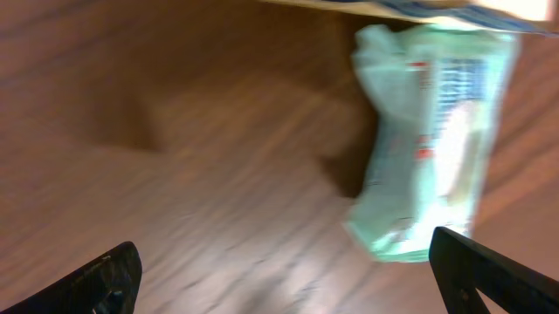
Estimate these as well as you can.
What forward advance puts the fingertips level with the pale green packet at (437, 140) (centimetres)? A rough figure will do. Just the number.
3

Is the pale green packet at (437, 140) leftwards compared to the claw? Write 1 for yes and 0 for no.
0

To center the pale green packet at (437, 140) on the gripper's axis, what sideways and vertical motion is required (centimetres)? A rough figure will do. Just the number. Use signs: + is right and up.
[6, 3]

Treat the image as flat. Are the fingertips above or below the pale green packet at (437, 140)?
below

